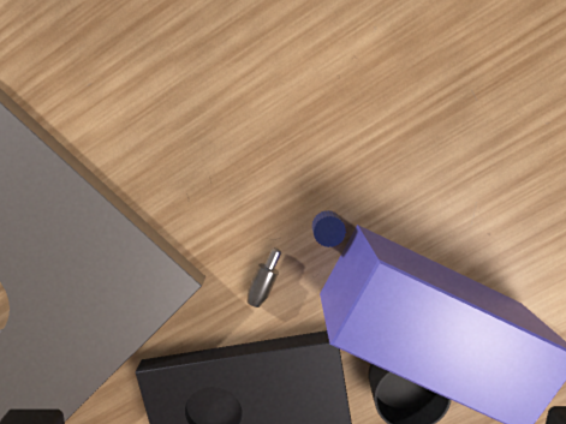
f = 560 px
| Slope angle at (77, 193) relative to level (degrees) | 0 |
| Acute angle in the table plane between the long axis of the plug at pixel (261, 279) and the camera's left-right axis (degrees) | 67 |
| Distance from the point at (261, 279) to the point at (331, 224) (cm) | 4.4 |
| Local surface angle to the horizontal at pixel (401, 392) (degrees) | 0 |
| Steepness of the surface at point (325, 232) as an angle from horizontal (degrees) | 0 |
